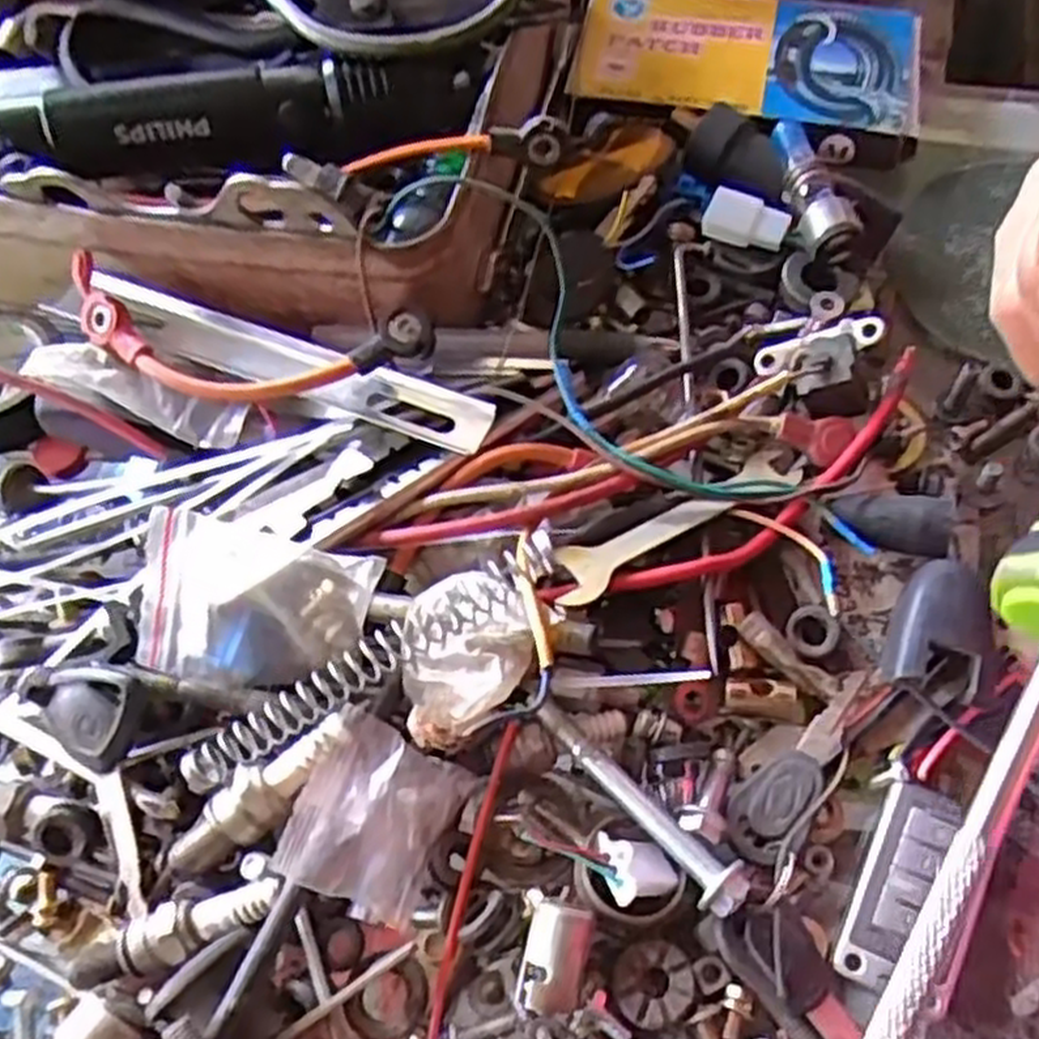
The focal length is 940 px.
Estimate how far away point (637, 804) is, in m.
0.256
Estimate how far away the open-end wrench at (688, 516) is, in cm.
29.6
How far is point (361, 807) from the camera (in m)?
0.250
